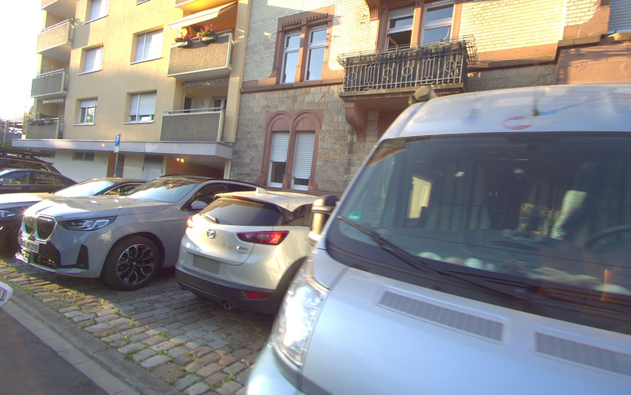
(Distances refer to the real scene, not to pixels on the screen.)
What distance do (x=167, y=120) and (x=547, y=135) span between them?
45.9ft

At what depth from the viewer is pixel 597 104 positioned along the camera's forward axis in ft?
5.75

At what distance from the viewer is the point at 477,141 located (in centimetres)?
183

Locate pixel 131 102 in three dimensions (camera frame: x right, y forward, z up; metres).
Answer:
(-8.95, 15.67, 4.82)

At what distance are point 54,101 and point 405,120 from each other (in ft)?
82.6

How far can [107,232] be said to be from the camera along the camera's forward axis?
4.11 meters

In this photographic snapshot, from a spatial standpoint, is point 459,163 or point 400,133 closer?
point 400,133

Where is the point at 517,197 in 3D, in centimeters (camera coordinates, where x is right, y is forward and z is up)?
(342, 553, 15)

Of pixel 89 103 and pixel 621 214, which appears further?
pixel 89 103

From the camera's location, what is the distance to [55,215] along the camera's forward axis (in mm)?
4141

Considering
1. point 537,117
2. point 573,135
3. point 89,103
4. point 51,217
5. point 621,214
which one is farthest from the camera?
point 89,103

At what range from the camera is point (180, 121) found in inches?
500

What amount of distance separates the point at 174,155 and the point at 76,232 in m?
9.02

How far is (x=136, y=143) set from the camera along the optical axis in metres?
13.7

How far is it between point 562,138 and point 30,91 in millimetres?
28213

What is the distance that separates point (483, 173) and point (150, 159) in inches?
585

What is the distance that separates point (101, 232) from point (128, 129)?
13396mm

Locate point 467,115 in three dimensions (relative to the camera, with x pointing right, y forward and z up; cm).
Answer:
(96, 206, 56)

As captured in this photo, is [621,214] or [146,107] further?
[146,107]

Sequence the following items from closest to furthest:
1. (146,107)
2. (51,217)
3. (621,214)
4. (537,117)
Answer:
1. (537,117)
2. (621,214)
3. (51,217)
4. (146,107)

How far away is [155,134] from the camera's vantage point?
14.1 meters

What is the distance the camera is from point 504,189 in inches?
220

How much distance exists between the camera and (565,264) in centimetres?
122
